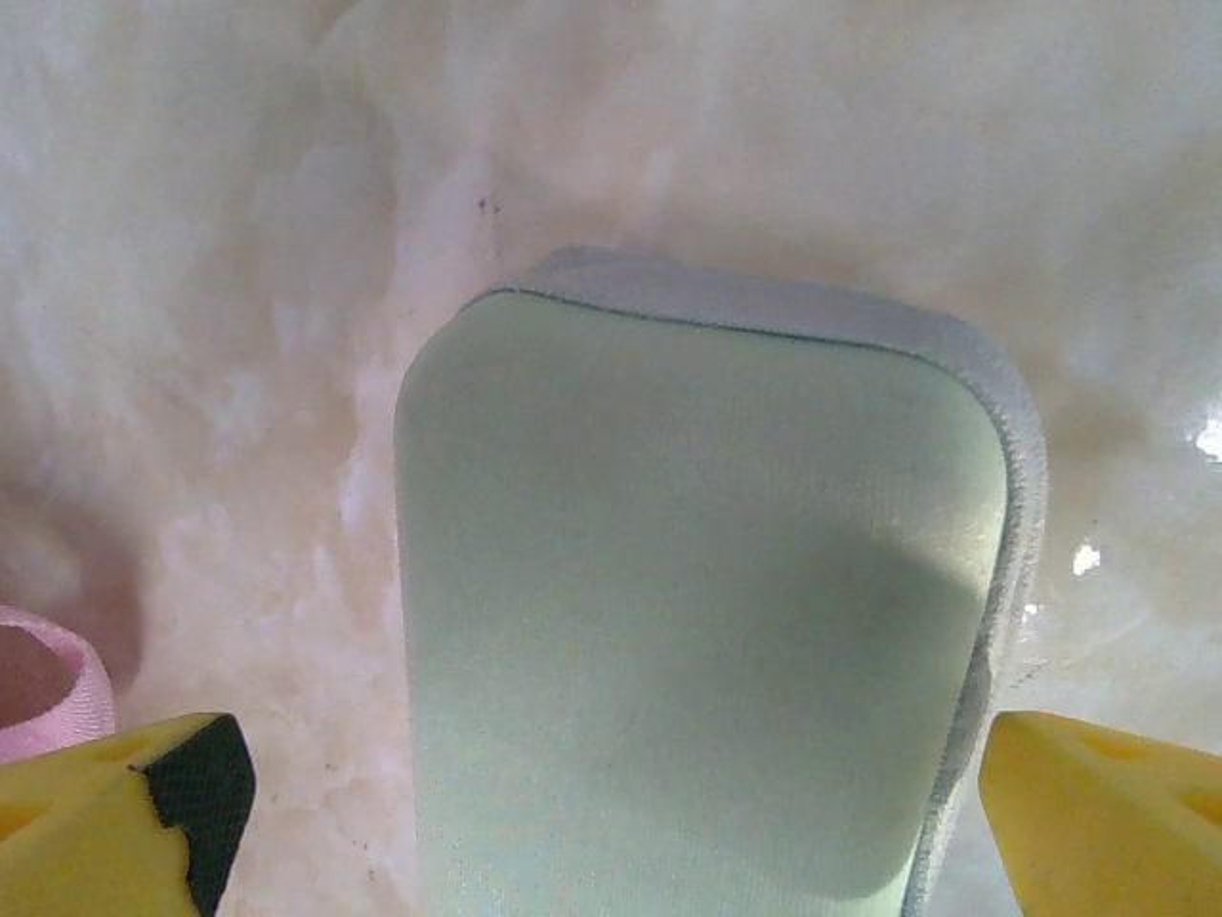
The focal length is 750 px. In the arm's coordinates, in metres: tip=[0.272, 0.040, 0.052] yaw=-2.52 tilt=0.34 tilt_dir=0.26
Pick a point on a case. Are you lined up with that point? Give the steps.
Case: pixel (709, 575)
Where the gripper would land: (645, 689)
Gap right in the picture: about 0.008 m
Gap up in the picture: about 0.019 m
Picture right, in the arm's axes = (cos(yaw), sin(yaw)) = (cos(-2.52), sin(-2.52)) = (-0.813, -0.582)
Picture up, in the arm's axes = (-sin(yaw), cos(yaw)) = (0.582, -0.813)
Move = gap right * picture right + gap up * picture up = 0.008 * (-0.813, -0.582) + 0.019 * (0.582, -0.813) = (0.005, -0.020) m
Goal = tip + move = (0.272, 0.040) + (0.005, -0.020) = (0.277, 0.020) m
Distance to move = sqrt(0.005^2 + (-0.020)^2) = 0.021 m
Lined up (within 0.02 m)? 0.021 >= 0.02, so no
